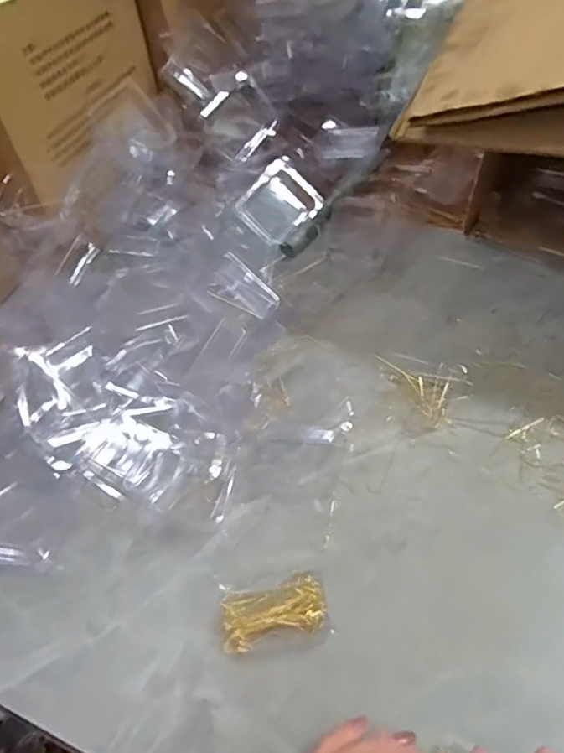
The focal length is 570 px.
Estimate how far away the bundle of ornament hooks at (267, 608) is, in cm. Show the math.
Edge pixels: (221, 626), (325, 598)
Physical size: about 7.4 cm
Size in the image = sqrt((325 - 221)^2 + (626 - 598)^2) = 108 px
Distance = focal length * physical size / size in the image = 570 * 7.4 / 108 = 39.1 cm
